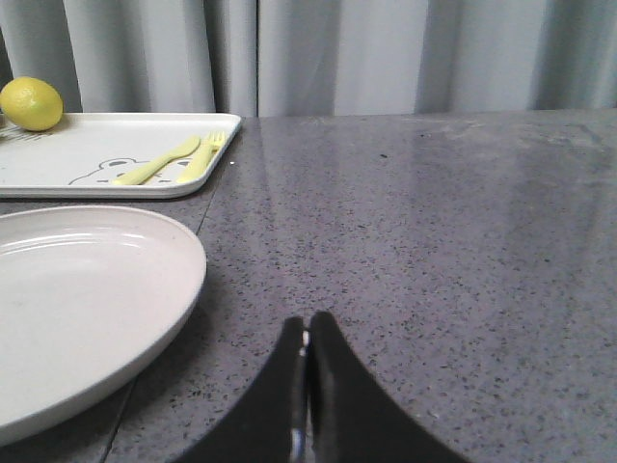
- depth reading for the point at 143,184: 43.6 cm.
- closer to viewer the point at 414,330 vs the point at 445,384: The point at 445,384.
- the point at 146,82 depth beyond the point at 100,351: 45.6 cm.
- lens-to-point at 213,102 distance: 69.1 cm.
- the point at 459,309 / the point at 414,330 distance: 3.4 cm.
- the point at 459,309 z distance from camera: 26.5 cm.
